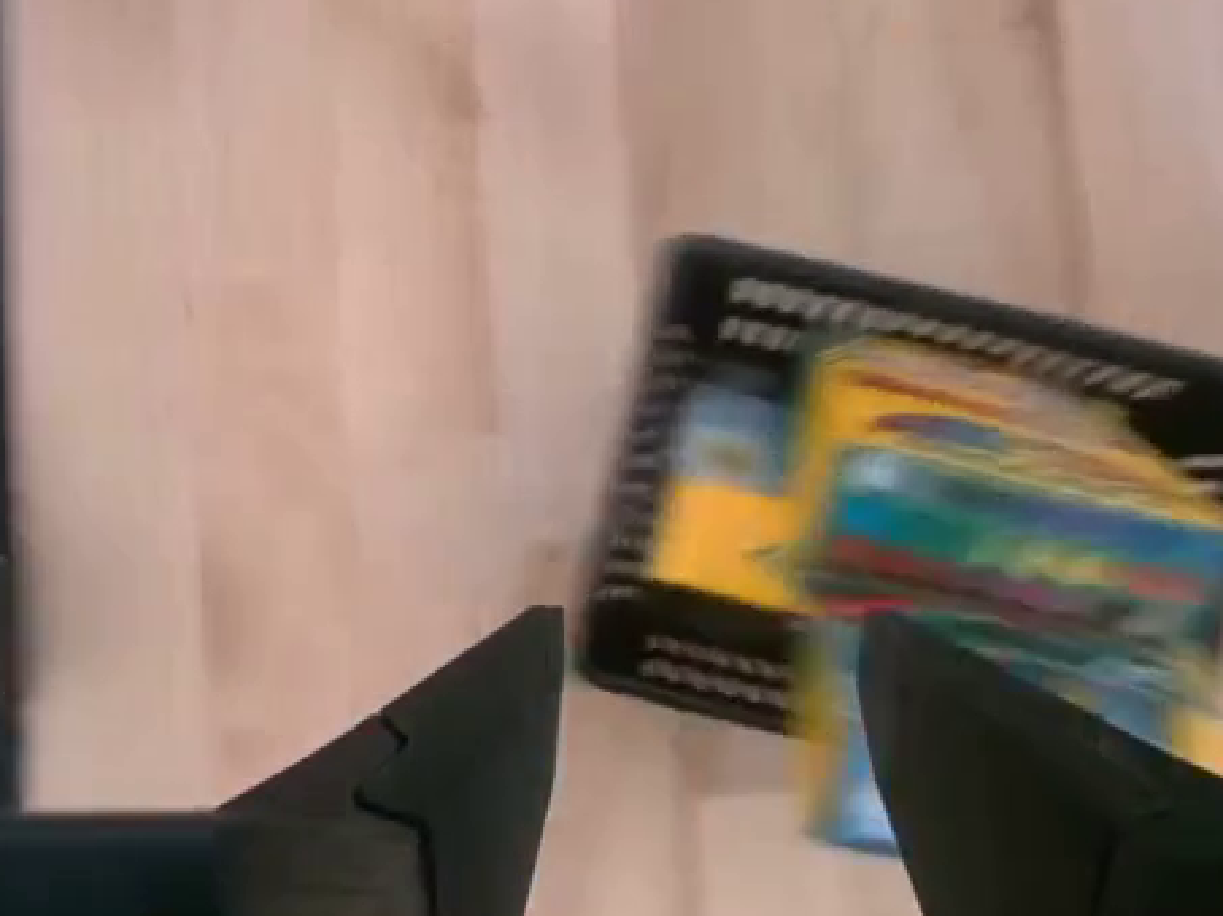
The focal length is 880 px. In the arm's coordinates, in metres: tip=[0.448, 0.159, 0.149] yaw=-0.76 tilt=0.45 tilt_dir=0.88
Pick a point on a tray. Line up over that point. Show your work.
Tray: pixel (695, 636)
Where the gripper would land: (708, 609)
Offset right in the picture ≈ -0.003 m
Offset up in the picture ≈ -0.006 m
Picture right, in the arm's axes = (cos(yaw), sin(yaw)) = (cos(-0.76), sin(-0.76)) = (0.725, -0.689)
Picture up, in the arm's axes = (-sin(yaw), cos(yaw)) = (0.689, 0.725)
Move = offset right × picture right + offset up × picture up = -0.003 × (0.725, -0.689) + (-0.006) × (0.689, 0.725) = (-0.006, -0.002) m
New position = tip + move = (0.448, 0.159) + (-0.006, -0.002) = (0.442, 0.157) m
Length of the move = √((-0.006)² + (-0.002)²) = 0.006 m
Lined up before moving (within 0.02 m)? 0.006 < 0.02, so yes
